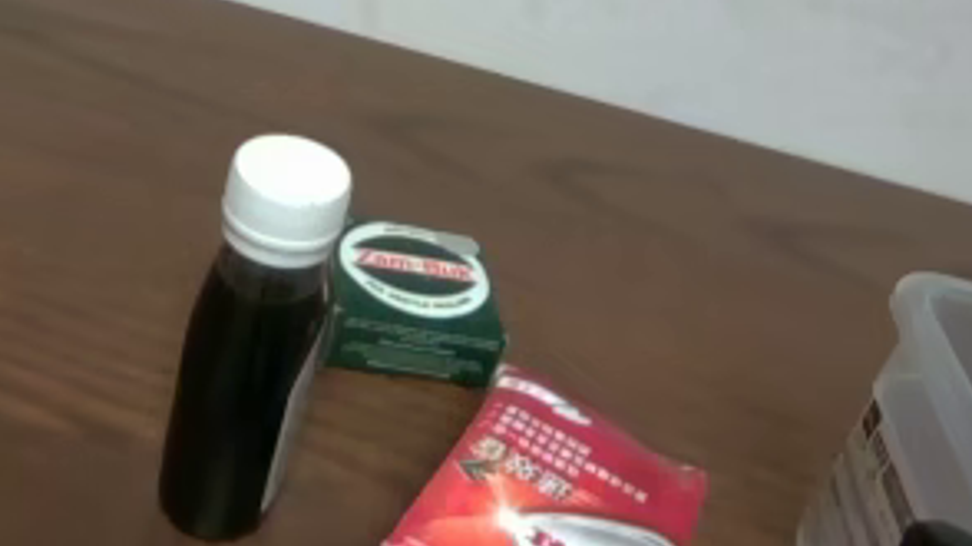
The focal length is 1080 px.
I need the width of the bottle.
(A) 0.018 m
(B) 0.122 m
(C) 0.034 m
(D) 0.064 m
C
